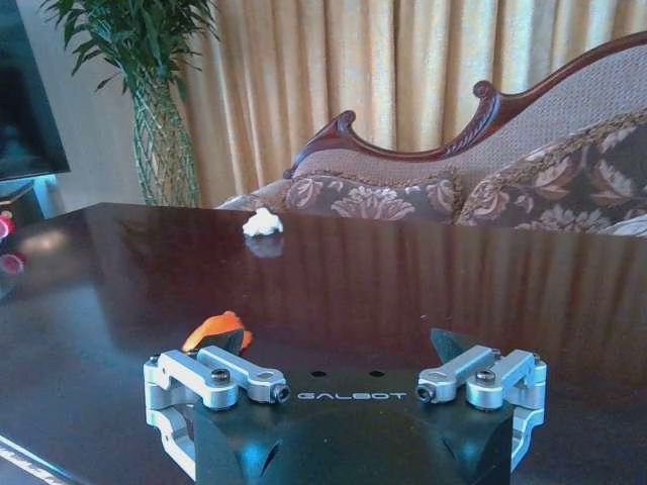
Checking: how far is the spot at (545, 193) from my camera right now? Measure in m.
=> 1.24 meters
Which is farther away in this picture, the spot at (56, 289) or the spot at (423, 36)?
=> the spot at (423, 36)
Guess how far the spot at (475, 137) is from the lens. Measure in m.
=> 1.55 meters
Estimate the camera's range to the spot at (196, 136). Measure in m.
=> 2.78 meters
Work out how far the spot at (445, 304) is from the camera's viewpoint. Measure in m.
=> 0.34 meters
